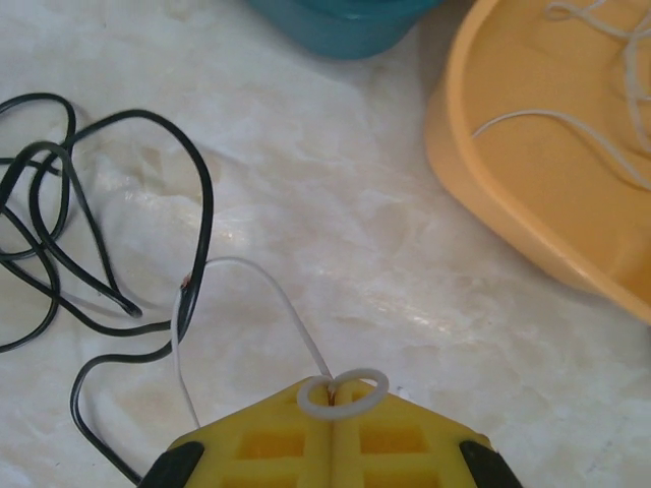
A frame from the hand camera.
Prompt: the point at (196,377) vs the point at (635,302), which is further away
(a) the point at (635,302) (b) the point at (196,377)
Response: b

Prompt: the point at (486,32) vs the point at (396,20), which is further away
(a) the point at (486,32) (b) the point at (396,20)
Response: a

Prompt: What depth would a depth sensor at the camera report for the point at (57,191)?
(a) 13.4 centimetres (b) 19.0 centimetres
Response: b

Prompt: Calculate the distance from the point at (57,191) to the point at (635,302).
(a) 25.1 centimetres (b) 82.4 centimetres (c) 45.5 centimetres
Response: a

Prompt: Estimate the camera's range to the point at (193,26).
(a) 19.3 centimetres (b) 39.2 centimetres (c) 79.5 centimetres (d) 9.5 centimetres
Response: a

